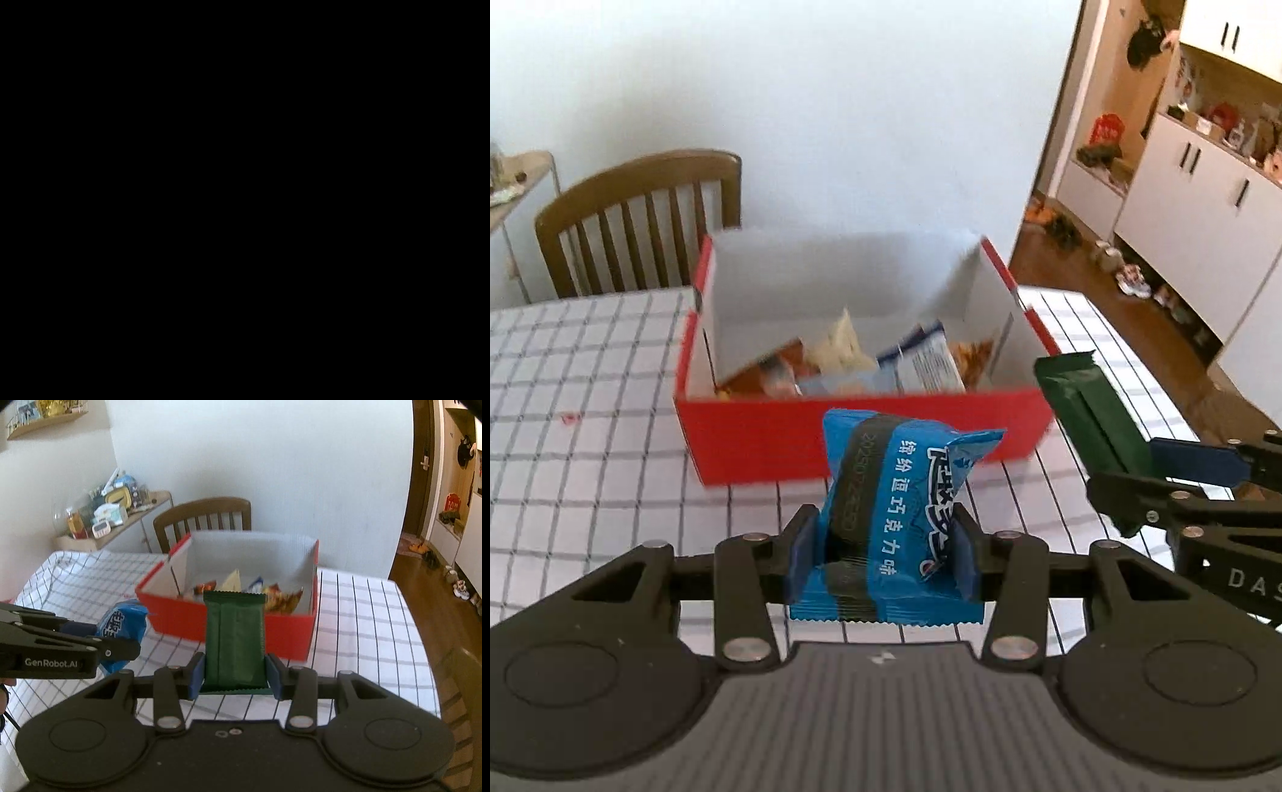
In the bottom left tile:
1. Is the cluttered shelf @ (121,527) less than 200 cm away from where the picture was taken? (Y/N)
Y
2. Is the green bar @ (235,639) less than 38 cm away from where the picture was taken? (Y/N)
Y
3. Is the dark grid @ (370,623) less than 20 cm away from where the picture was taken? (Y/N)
N
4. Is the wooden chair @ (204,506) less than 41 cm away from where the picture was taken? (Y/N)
N
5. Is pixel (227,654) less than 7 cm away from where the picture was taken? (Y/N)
N
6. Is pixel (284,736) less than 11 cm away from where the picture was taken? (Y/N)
Y
